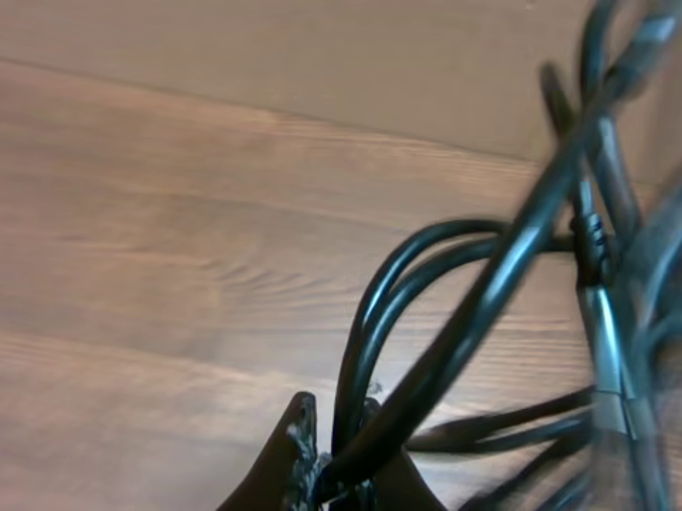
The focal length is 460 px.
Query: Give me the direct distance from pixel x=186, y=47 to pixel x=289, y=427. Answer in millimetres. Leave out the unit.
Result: 635
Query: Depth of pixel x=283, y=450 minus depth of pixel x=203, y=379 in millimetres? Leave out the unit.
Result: -407
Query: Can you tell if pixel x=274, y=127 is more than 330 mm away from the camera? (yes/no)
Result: yes
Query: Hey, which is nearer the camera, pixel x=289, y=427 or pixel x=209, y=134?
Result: pixel x=289, y=427
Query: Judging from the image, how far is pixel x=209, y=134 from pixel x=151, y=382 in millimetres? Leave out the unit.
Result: 341
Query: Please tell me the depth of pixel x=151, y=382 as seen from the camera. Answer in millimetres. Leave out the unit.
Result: 467
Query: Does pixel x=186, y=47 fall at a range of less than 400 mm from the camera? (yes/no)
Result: no
